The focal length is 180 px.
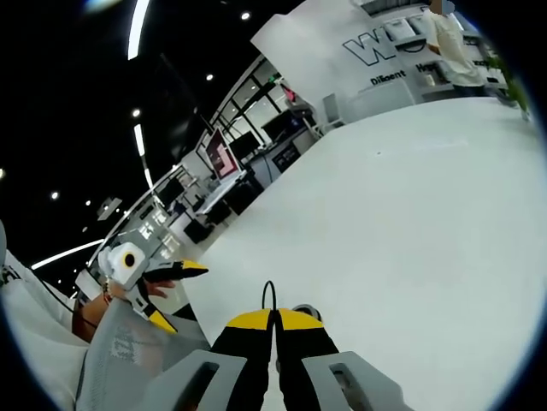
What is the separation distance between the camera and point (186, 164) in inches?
181.45

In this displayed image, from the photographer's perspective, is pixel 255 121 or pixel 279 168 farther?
pixel 255 121

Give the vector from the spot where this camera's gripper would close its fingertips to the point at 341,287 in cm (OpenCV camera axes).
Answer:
(8.0, 2.2, 8.2)

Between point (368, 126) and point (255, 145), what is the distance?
2378 mm

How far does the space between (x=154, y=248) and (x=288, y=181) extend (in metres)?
5.263

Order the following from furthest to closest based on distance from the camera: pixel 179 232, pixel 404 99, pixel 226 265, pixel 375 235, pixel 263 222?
pixel 179 232 > pixel 404 99 > pixel 263 222 > pixel 226 265 > pixel 375 235

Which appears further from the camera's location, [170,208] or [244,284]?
[170,208]

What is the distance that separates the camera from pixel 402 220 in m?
0.220

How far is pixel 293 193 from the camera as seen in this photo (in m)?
0.557

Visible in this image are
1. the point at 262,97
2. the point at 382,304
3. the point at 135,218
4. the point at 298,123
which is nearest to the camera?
the point at 382,304

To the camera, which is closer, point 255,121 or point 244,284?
point 244,284

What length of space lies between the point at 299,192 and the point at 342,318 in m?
0.408

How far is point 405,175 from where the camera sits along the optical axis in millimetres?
282

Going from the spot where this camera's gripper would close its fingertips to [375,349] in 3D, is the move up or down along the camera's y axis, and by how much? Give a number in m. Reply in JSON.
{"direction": "down", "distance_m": 0.062}

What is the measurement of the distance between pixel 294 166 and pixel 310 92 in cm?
189.6

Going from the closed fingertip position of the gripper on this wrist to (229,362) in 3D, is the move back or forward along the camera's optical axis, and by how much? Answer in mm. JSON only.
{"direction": "back", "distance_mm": 78}

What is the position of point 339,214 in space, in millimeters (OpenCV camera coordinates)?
(124, -12, 330)

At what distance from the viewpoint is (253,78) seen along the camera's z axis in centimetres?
284.4

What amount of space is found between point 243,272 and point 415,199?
1.172 ft

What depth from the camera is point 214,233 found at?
3515mm

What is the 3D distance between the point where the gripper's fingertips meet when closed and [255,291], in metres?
0.189

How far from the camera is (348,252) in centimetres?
24.6

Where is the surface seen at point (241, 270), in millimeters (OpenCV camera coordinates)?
(-73, 109, 383)

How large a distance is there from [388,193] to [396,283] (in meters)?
0.184

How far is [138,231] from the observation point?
14.040 feet

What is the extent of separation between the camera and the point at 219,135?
0.718 m

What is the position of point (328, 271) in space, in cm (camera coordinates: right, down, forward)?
(7.6, 7.2, 24.1)
